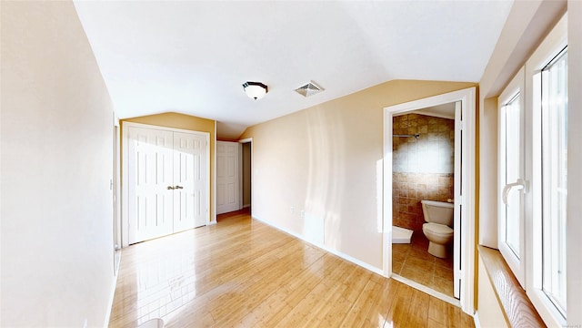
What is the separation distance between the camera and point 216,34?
1.36m

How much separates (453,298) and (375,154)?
1543 millimetres

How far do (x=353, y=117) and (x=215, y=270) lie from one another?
260 centimetres

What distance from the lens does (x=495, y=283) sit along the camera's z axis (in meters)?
1.08

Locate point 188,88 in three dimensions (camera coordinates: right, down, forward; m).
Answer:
(-1.25, -0.92, 2.22)

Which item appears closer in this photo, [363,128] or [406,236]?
[363,128]

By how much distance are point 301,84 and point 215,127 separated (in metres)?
2.38

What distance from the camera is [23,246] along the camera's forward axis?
1.71 feet

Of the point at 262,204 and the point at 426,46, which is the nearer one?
the point at 426,46

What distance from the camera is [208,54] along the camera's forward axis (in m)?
1.57

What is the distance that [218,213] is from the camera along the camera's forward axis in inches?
178

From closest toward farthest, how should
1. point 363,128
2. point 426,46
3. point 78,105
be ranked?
point 78,105
point 426,46
point 363,128

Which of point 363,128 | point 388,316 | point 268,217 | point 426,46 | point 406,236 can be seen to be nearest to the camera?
point 426,46

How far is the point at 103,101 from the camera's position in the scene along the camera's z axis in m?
1.54

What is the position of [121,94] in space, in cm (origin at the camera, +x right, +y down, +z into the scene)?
(-182, -75, 196)

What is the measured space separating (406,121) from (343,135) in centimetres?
172

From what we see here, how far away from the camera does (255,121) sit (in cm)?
391

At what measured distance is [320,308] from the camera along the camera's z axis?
5.43 feet

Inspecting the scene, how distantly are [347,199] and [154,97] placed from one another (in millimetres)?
2836

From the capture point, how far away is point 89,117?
3.79 feet

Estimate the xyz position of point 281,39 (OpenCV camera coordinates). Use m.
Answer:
(-0.08, -1.00, 1.47)

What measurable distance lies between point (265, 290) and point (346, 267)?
3.47 ft
